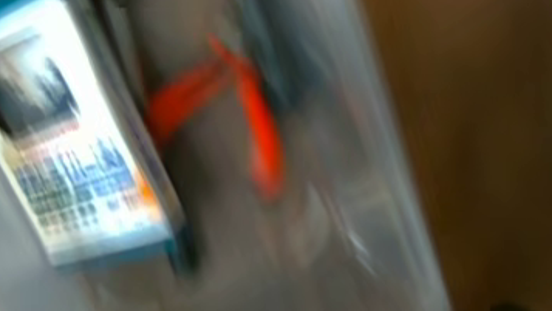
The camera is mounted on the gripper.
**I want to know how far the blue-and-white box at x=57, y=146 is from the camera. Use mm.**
Looks like 235mm.

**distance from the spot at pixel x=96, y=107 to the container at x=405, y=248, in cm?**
My estimate is 22.0cm.

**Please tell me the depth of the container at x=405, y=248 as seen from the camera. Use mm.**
About 340mm.

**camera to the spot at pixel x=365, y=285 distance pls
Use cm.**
33.8cm from the camera.

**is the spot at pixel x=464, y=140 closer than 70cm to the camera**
Yes

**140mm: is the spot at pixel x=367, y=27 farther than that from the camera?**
Yes

